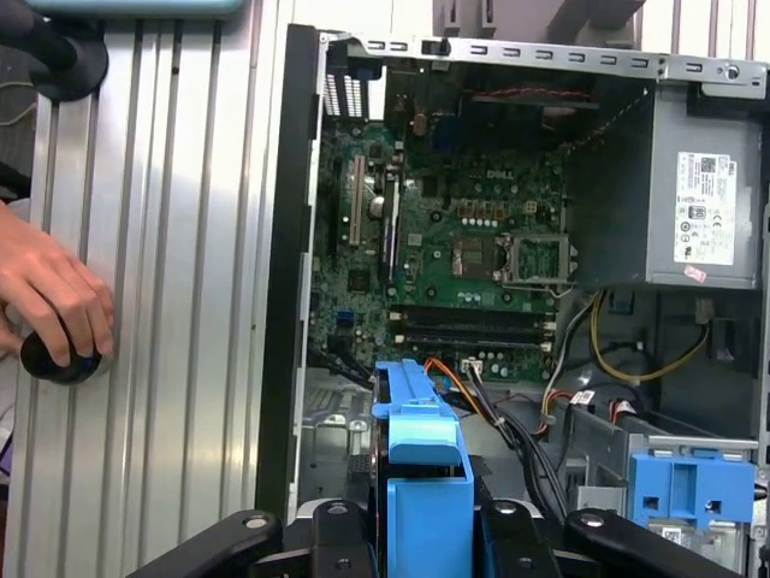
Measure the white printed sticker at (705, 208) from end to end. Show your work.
Real span ≈ 7.7 cm
Opposite edges: (703, 262), (708, 154)
Span in pixels = √((708 − 703)² + (262 − 154)²) = 108 px
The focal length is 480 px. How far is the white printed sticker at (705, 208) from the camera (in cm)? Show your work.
Depth = focal length × real span ÷ span in pixels = 480 × 7.7 ÷ 108 = 34.2 cm
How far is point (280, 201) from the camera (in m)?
0.311
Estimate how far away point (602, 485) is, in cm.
35.6
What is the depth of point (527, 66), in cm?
31.7
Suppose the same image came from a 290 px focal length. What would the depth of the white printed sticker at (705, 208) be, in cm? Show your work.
Depth = focal length × real span ÷ span in pixels = 290 × 7.7 ÷ 108 = 20.7 cm
